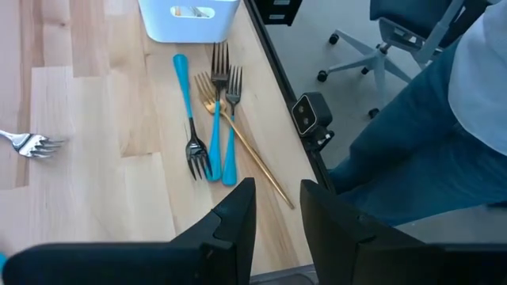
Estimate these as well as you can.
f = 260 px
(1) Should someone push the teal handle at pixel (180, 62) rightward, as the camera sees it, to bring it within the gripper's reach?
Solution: yes
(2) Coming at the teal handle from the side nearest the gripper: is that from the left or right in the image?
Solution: right
